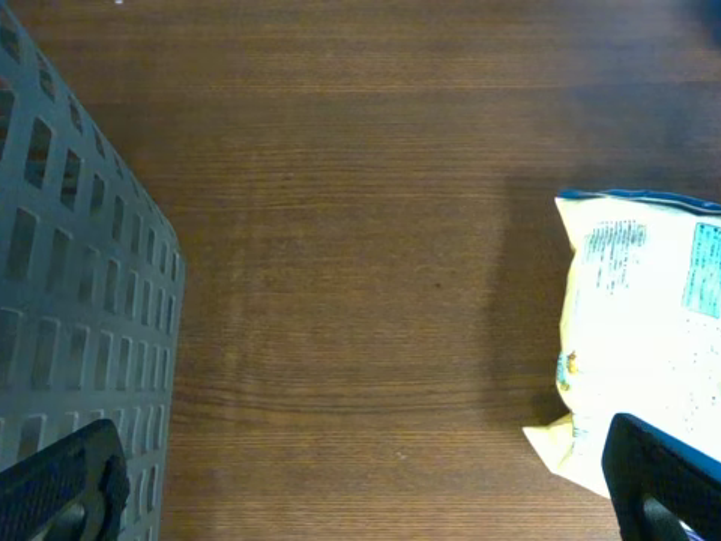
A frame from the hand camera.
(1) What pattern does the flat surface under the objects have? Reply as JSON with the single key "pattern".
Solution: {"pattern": "wood grain"}
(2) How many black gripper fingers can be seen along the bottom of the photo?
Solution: Two fingers
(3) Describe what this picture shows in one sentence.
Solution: A grey plastic basket with rectangular holes is on the left and a pale printed packet is on the right of a dark brown wooden surface, with black gripper fingers in the bottom corners.
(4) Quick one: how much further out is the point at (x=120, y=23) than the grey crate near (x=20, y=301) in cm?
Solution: 29.3 centimetres
